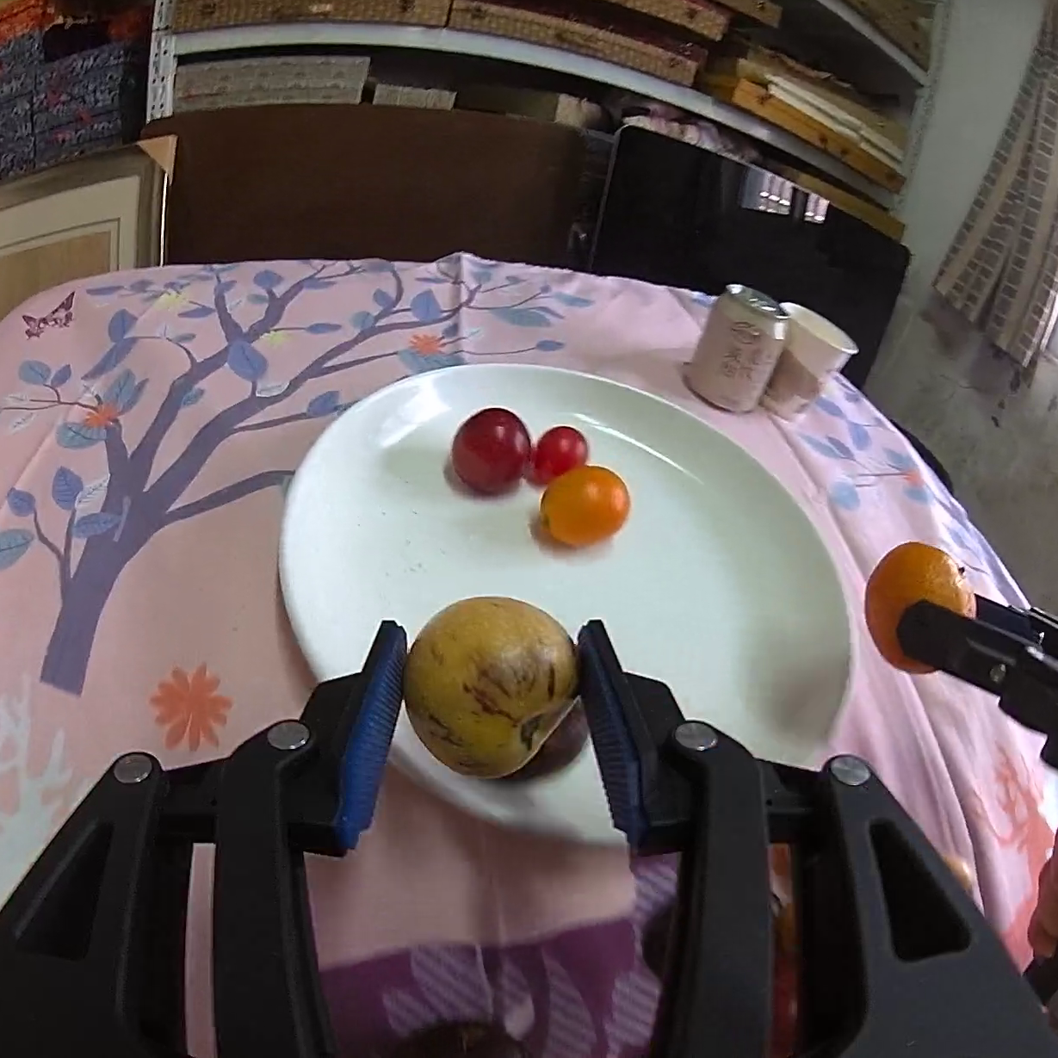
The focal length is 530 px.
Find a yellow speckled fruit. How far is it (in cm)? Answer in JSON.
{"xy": [490, 686], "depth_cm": 9.9}
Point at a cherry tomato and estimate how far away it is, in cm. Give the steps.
Pixel: (560, 454)
Endpoints: (529, 467), (583, 437)
Apparent span = √((583 - 529)² + (467 - 437)²) = 62 px
True span ≈ 3.1 cm
Depth = focal length × true span / apparent span = 530 × 3.1 / 62 = 26.5 cm
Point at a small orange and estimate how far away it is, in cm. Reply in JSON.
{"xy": [584, 505], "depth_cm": 22.8}
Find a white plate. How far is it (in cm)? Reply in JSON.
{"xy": [671, 594], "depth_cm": 23.5}
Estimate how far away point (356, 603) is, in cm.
19.6
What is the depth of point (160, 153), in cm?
67.9
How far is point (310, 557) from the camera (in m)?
0.184
